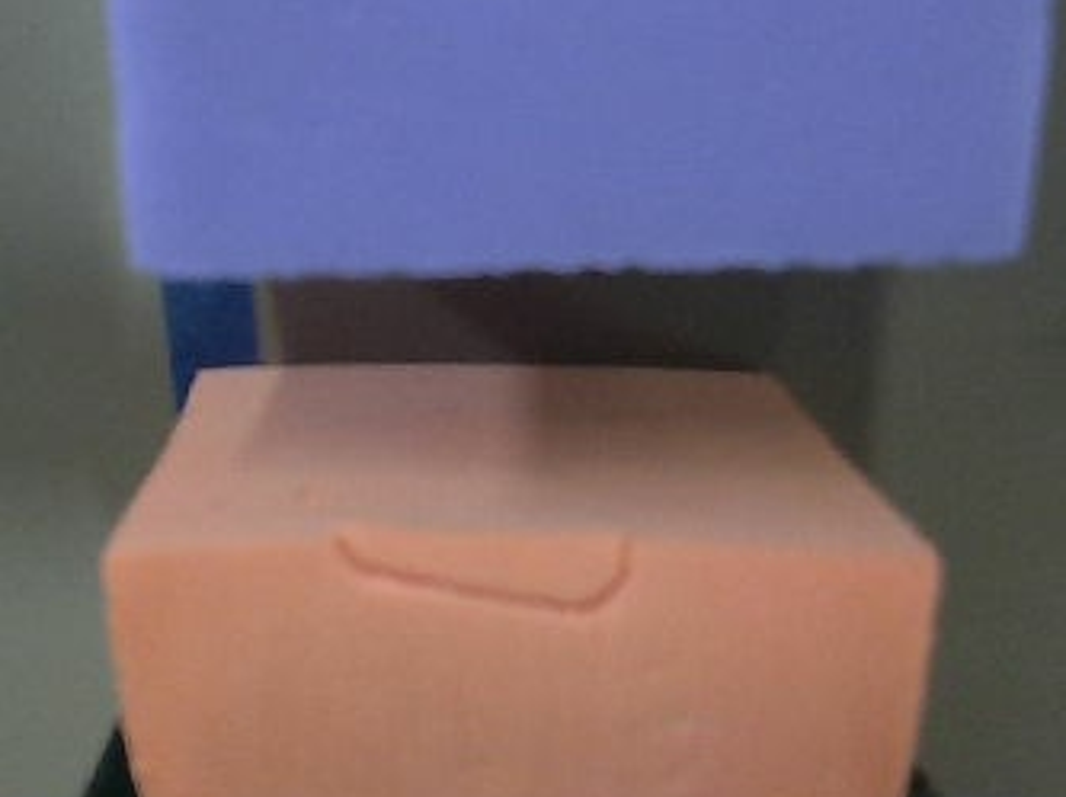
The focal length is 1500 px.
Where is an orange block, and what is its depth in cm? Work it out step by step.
Position in the image: (523, 670)
Edge pixels: (129, 744), (913, 744)
Apparent size = 913 − 129 = 784 px
True size ≈ 5.8 cm
Distance from the camera = focal length × true size ÷ apparent size = 1500 × 5.8 ÷ 784 = 11.1 cm
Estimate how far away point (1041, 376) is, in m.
0.160
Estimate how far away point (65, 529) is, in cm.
17.1
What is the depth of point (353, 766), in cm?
11.3
